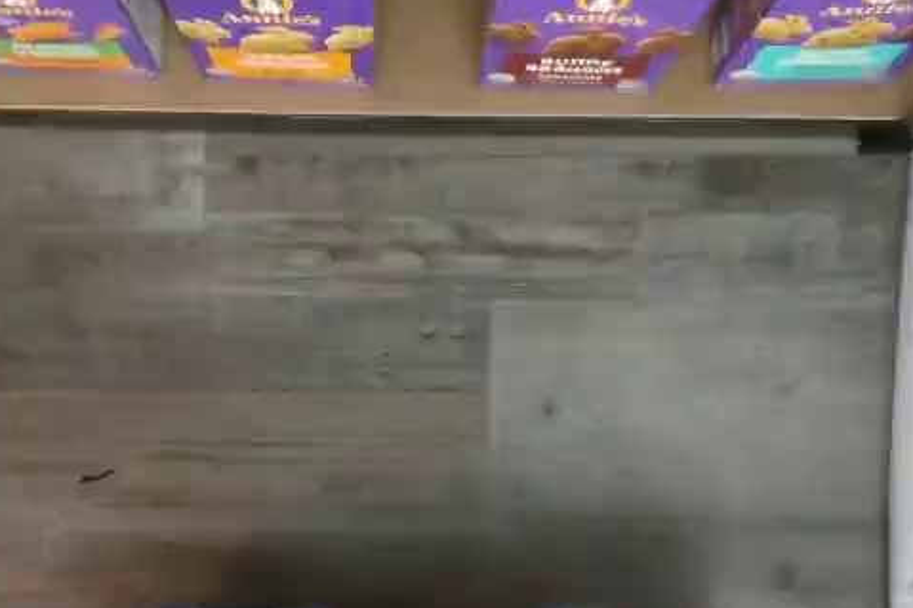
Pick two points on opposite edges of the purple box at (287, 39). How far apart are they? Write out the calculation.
Actual size ~ 13.6 cm
Edges: (185, 39), (374, 39)
Apparent size = 374 - 185 = 189 px
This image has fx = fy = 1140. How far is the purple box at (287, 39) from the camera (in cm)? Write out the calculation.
Depth = focal length * actual size / apparent size = 1140 * 13.6 / 189 = 82.0 cm
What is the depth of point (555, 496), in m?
0.991
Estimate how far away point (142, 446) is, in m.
1.001
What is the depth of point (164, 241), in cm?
100.0
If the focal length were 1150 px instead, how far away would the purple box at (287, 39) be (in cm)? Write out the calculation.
Depth = focal length * actual size / apparent size = 1150 * 13.6 / 189 = 82.8 cm
